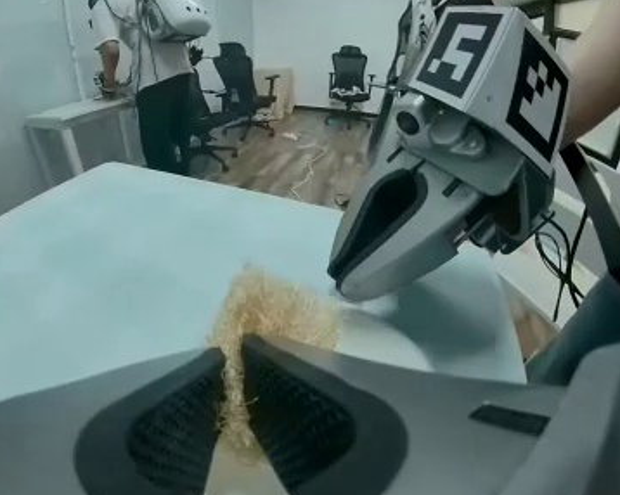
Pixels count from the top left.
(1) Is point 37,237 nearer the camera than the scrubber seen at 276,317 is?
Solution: no
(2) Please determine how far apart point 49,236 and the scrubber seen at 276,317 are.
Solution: 273 mm
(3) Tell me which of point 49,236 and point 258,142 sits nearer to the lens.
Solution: point 49,236
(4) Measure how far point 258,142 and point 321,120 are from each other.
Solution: 1290 mm
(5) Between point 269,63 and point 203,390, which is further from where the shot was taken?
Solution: point 269,63
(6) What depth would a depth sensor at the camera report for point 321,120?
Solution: 3433 mm
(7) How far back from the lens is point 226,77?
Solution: 2133 mm
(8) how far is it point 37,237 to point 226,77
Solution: 2609 mm
